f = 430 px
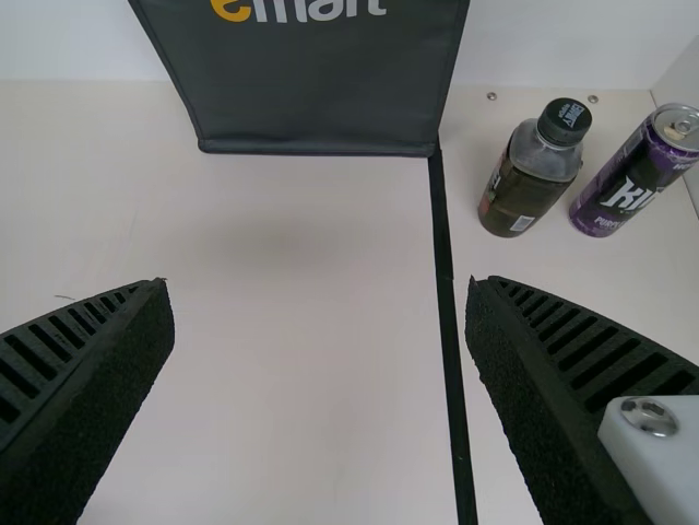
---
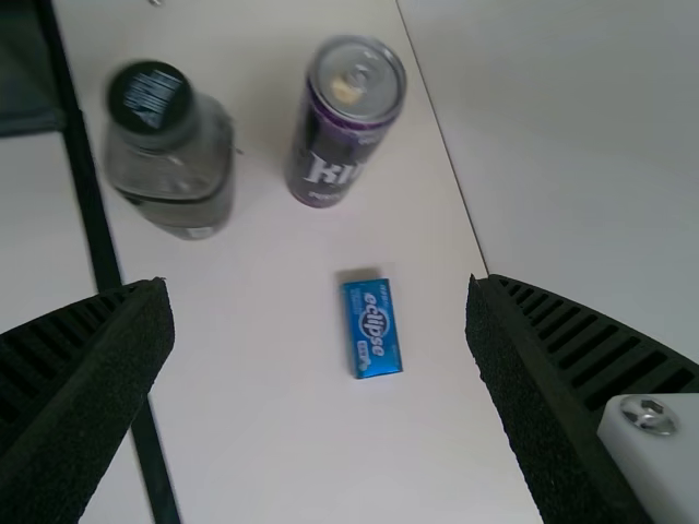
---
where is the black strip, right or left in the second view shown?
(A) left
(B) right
A

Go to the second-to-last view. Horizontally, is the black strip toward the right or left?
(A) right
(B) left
A

